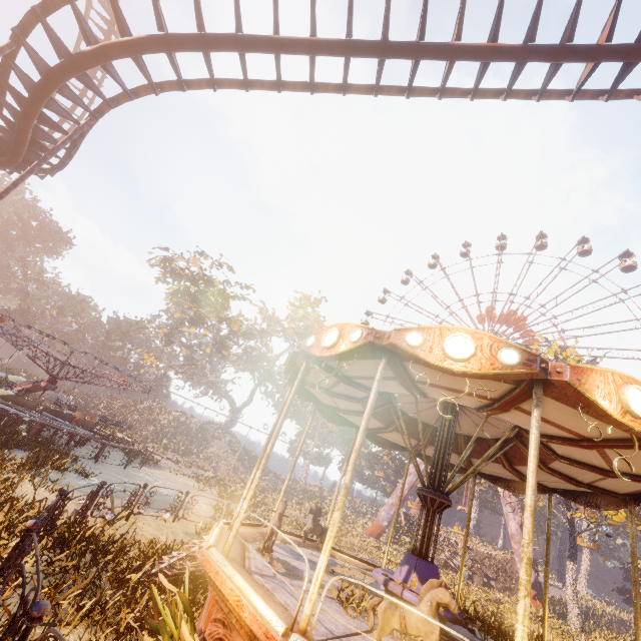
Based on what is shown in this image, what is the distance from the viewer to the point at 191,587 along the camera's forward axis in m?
7.32

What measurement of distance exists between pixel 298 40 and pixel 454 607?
11.1 m

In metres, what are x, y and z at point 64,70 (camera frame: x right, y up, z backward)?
(-6.35, 6.20, -7.96)

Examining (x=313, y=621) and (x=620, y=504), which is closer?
(x=313, y=621)

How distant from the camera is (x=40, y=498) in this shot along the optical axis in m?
8.14

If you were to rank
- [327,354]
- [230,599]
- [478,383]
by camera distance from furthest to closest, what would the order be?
[327,354] → [478,383] → [230,599]

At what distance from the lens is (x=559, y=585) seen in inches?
2041

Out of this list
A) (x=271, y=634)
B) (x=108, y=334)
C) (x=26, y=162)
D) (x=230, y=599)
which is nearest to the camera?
(x=271, y=634)

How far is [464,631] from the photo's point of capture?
6.88 metres

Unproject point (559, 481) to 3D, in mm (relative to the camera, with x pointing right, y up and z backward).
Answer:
(5287, -3558, -7094)

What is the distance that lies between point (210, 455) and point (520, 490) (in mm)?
41695

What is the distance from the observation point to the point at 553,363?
3.87 meters

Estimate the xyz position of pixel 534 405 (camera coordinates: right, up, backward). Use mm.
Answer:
(2558, -1012, -3834)

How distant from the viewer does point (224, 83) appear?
9.12m

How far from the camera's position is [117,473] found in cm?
1480

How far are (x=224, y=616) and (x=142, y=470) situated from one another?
1718 cm

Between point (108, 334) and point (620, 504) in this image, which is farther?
point (108, 334)

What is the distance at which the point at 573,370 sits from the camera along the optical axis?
3766 mm

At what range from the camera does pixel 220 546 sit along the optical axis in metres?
5.18

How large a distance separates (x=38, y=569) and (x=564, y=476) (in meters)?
8.67

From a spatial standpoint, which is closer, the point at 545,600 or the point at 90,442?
the point at 545,600

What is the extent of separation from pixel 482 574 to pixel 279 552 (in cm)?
3481

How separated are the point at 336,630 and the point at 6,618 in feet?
15.2
